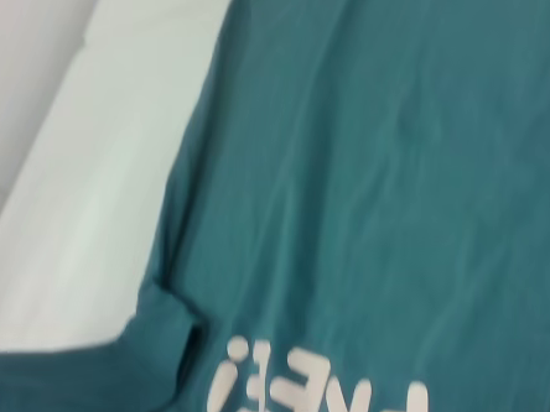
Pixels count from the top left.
(1) Identify the one closer to the camera: the surface at [30, 42] or the surface at [196, 286].
Solution: surface at [196, 286]
(2) Please compare the surface at [348, 297] and the surface at [139, 20] and say which is nearer to the camera.
Solution: surface at [348, 297]
(3) Depth reading at the surface at [450, 130]? Measure in millimeters. No need to be exact. Digits only.
Solution: 420
(4) Give the 3D distance separating the surface at [89, 6] and the surface at [348, 297]. Measure in millimeters. No need to be exact. Digits only.
Solution: 781
(5) Check whether the distance from the camera to the surface at [351, 228] is below 300 mm. Return a boolean.
Solution: false
